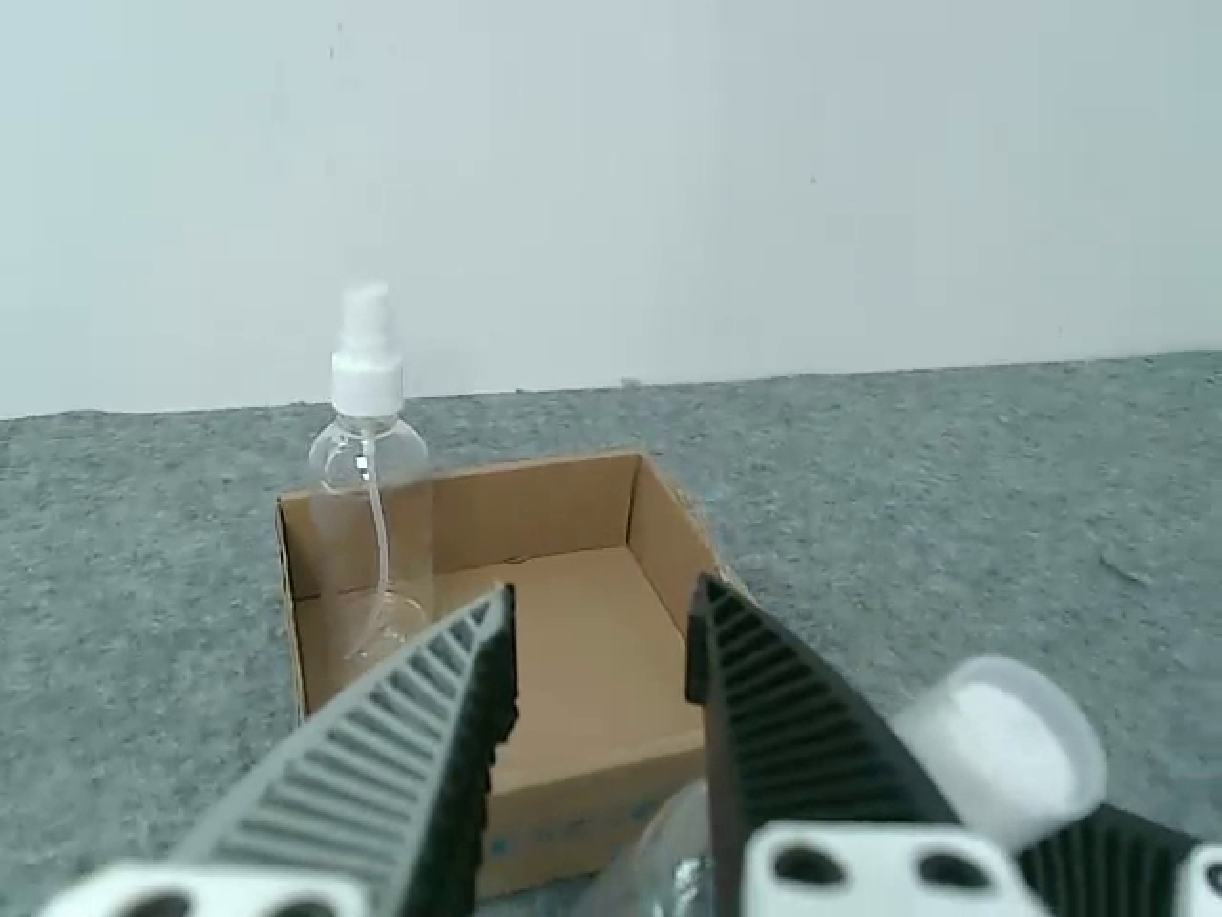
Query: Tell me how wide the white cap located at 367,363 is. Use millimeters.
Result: 19 mm
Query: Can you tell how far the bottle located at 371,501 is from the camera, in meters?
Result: 0.295 m
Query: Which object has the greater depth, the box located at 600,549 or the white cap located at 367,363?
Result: The box
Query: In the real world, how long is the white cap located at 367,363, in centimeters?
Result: 4.2 cm
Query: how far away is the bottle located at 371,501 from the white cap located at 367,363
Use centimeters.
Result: 5.1 cm
